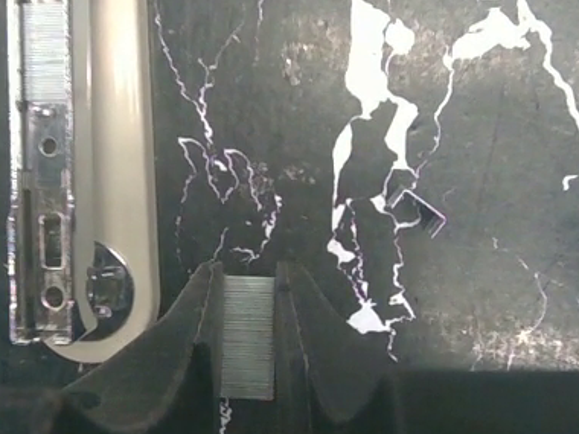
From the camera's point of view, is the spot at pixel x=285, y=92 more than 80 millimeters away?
yep
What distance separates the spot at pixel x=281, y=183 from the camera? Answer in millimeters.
181 millimeters
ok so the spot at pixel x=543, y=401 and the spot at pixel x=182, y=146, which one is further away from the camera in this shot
the spot at pixel x=182, y=146
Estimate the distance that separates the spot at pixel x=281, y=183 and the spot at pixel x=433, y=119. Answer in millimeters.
44 millimeters
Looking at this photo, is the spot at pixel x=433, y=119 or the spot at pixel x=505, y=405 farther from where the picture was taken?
the spot at pixel x=433, y=119
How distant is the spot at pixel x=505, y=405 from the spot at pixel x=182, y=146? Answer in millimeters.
150 millimeters
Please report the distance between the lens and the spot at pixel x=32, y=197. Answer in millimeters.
158 millimeters
